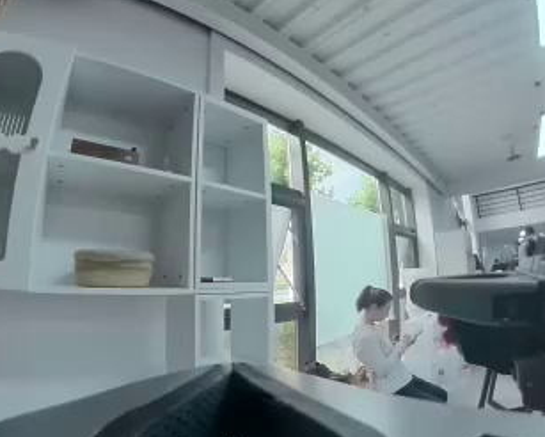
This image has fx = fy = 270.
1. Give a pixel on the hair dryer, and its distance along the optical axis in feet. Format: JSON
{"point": null, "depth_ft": null}
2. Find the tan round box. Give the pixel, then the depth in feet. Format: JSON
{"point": [114, 267], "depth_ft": 1.9}
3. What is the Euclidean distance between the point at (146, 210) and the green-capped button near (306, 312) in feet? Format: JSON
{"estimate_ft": null}
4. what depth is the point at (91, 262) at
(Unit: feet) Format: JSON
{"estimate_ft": 1.8}
